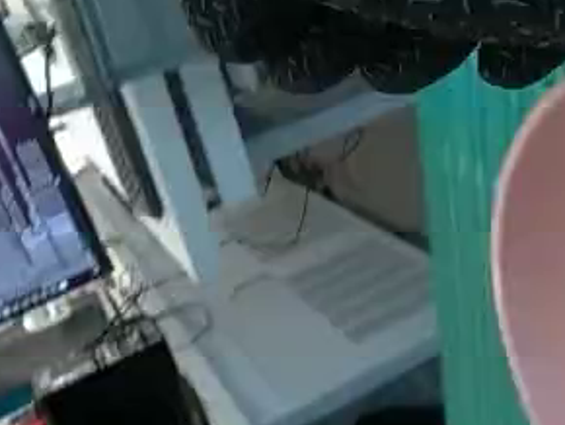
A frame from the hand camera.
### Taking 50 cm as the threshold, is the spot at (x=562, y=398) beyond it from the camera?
Nope.

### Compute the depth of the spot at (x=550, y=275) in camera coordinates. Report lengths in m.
0.236 m.

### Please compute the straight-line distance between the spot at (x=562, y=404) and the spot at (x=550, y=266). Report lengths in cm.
4.5 cm.

